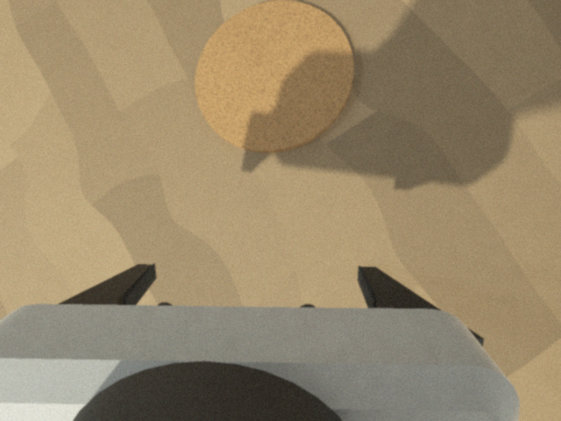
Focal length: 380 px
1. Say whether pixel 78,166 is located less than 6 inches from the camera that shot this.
no
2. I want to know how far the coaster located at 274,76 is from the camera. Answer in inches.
8.7 inches
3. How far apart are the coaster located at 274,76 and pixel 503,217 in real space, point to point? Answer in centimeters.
14.4 centimeters
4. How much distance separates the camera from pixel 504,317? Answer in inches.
7.2 inches
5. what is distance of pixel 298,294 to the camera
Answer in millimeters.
202 millimeters
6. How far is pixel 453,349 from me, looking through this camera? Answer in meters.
0.069 meters
